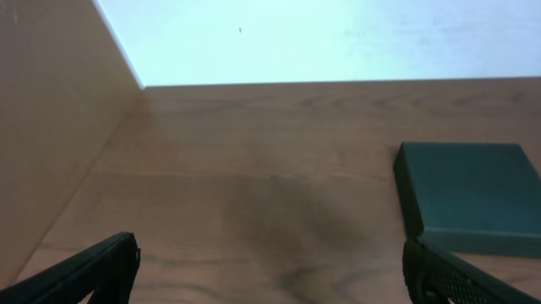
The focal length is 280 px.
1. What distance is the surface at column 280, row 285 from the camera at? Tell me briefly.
Somewhere near 455 mm.
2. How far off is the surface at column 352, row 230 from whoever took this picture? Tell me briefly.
503 mm from the camera.
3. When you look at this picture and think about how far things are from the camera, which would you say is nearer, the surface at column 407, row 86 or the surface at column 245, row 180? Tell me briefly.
Going with the surface at column 245, row 180.
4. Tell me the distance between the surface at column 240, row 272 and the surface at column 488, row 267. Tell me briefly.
Looks like 403 mm.
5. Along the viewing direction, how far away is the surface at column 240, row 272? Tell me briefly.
Somewhere near 476 mm.
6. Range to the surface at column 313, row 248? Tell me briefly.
That's 490 mm.
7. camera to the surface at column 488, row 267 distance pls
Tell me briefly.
434 mm or so.
